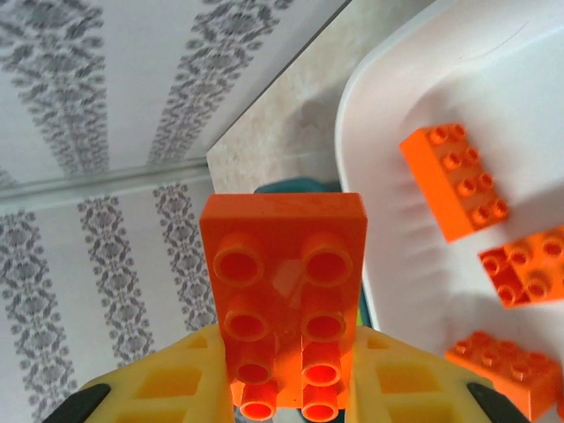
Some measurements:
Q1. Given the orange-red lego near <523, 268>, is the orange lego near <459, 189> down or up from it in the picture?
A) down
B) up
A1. B

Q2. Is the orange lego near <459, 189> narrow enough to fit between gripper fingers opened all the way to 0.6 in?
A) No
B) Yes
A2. A

